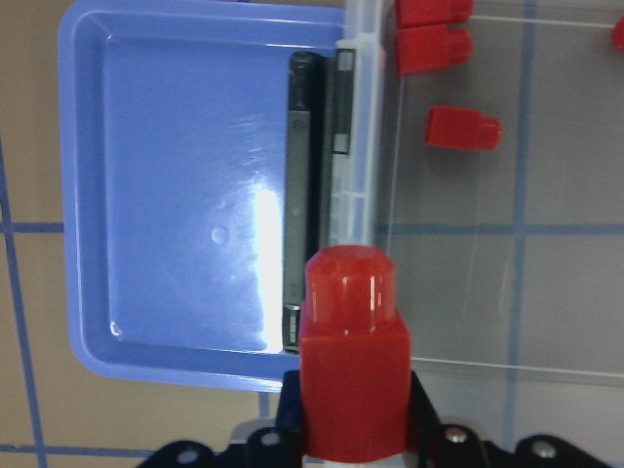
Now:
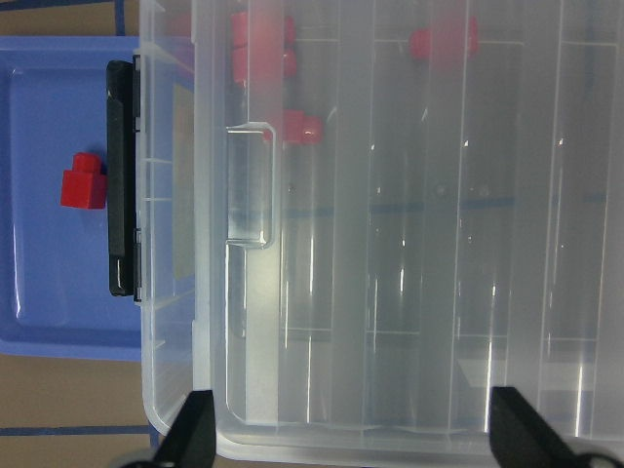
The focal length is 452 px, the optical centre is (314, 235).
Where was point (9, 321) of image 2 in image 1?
[104, 336]
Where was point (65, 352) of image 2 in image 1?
[171, 376]
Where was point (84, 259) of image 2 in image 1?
[191, 270]
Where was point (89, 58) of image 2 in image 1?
[207, 27]
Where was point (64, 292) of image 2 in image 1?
[167, 305]
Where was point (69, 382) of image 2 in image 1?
[169, 404]
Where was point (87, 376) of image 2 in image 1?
[190, 399]
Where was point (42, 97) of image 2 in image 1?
[144, 73]
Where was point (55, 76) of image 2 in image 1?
[160, 48]
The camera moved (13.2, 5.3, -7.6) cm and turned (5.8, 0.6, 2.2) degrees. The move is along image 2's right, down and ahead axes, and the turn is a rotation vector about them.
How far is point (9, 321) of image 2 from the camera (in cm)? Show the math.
Match in image 1: (104, 336)
Lens distortion: small
With the camera's turn undone = (104, 336) rotated by (-5.8, -0.6, -2.2) degrees = (97, 394)
Disparity in x = 97 - 9 = 88 px
Pixels from centre = 97 - 314 = -217 px
Depth = (focal length * move right - pixels from centre * move ahead) / disparity = (452 * 13.2 - (-217) * (-7.6)) / 88 = (5966.4 - 1649.2) / 88 = 4317.2 / 88 = 49.1 cm
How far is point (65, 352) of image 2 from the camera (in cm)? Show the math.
Match in image 1: (171, 376)
Lens distortion: small
With the camera's turn undone = (171, 376) rotated by (-5.8, -0.6, -2.2) degrees = (167, 434)
Disparity in x = 167 - 65 = 102 px
Pixels from centre = 167 - 314 = -147 px
Depth = (focal length * move right - pixels from centre * move ahead) / disparity = (452 * 13.2 - (-147) * (-7.6)) / 102 = (5966.4 - 1117.2) / 102 = 4849.2 / 102 = 47.5 cm
